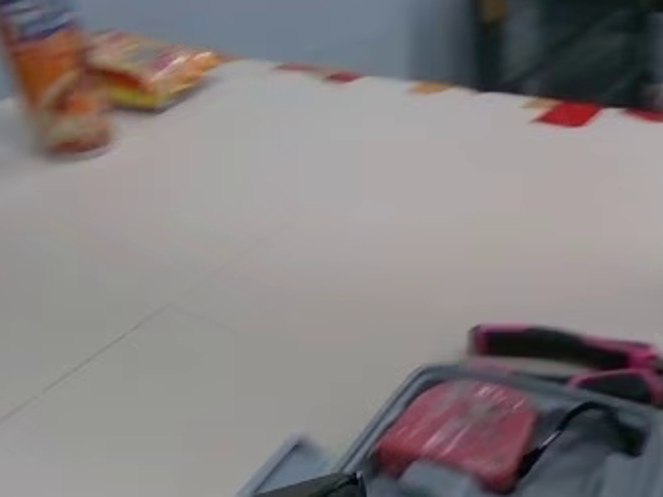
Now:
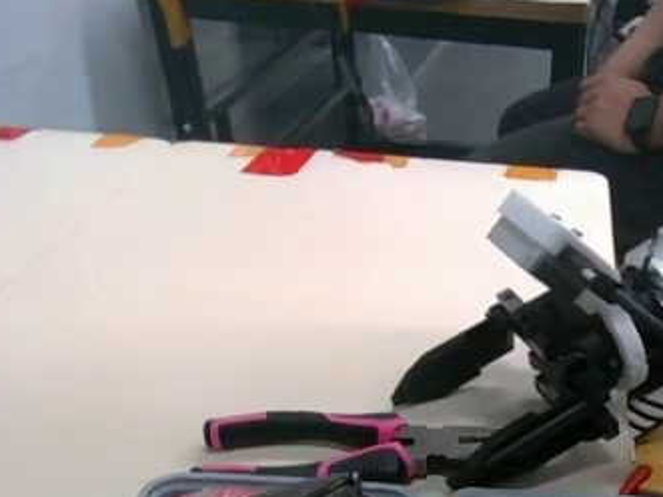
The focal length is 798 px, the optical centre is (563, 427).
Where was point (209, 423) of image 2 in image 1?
[476, 328]
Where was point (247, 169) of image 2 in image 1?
[540, 119]
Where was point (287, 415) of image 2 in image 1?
[546, 332]
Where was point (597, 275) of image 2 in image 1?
moved
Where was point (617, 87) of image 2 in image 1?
out of view
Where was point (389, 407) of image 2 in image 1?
[644, 339]
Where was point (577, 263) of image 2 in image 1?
moved
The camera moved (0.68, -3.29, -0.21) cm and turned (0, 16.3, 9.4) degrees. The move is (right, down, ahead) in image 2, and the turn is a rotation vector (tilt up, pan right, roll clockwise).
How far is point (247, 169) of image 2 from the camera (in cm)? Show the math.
Same point in image 1: (540, 119)
Lens distortion: small
Without the rotation = (540, 119) rotated by (0, -16.3, -9.4) degrees = (251, 128)
Parallax in y = 128 − 169 = -41 px
Pixels from centre = 128 − 427 = -299 px
Depth = (focal length × move down − pixels from centre × move ahead) ÷ parallax = (798 × (-3.29) − (-299) × (-0.21)) ÷ (-41) = (-2625.42 − 62.79) ÷ (-41) = -2688.21 ÷ (-41) = 65.6 cm
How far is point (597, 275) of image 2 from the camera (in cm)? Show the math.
Same point in image 1: it moved, so can't triangulate
Depth by eye ≈ 36.5 cm
